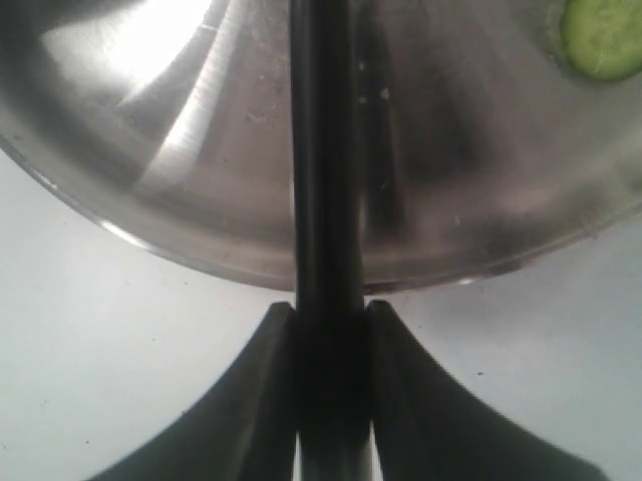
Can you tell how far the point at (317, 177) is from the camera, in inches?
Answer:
approx. 4.1 inches
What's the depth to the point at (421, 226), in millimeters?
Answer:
approx. 145 millimeters
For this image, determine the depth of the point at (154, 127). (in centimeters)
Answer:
approx. 15.9 centimeters
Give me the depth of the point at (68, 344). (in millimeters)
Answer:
approx. 193 millimeters
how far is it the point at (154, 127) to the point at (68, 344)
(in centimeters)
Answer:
approx. 9.6 centimeters
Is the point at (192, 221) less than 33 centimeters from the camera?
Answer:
yes
